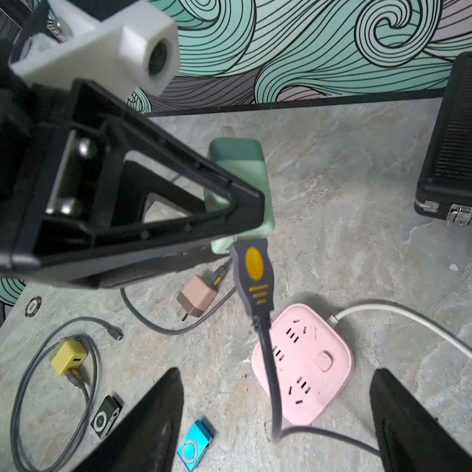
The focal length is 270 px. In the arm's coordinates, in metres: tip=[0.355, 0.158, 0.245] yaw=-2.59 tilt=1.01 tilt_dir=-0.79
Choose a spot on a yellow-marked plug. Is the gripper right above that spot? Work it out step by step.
Yellow-marked plug: at (253, 277)
Where the gripper would land: (347, 391)
Error right in the picture ~ -0.015 m
Error up in the picture ~ 0.043 m
Picture right, in the arm's axes = (cos(yaw), sin(yaw)) = (cos(-2.59), sin(-2.59)) = (-0.852, -0.524)
Picture up, in the arm's axes = (-sin(yaw), cos(yaw)) = (0.524, -0.852)
Move = error right * picture right + error up * picture up = -0.015 * (-0.852, -0.524) + 0.043 * (0.524, -0.852) = (0.035, -0.029) m
Goal = tip + move = (0.355, 0.158) + (0.035, -0.029) = (0.390, 0.129) m
Distance to move = sqrt(0.035**2 + (-0.029)**2) = 0.045 m
Lined up (within 0.02 m)? 0.045 >= 0.02, so no
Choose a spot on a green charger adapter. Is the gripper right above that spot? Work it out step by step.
Green charger adapter: at (253, 168)
Where the gripper would land: (347, 391)
Error right in the picture ~ -0.006 m
Error up in the picture ~ 0.086 m
Picture right, in the arm's axes = (cos(yaw), sin(yaw)) = (cos(-2.59), sin(-2.59)) = (-0.852, -0.524)
Picture up, in the arm's axes = (-sin(yaw), cos(yaw)) = (0.524, -0.852)
Move = error right * picture right + error up * picture up = -0.006 * (-0.852, -0.524) + 0.086 * (0.524, -0.852) = (0.050, -0.070) m
Goal = tip + move = (0.355, 0.158) + (0.050, -0.070) = (0.405, 0.088) m
Distance to move = sqrt(0.050**2 + (-0.070)**2) = 0.086 m
Lined up (within 0.02 m)? 0.086 >= 0.02, so no
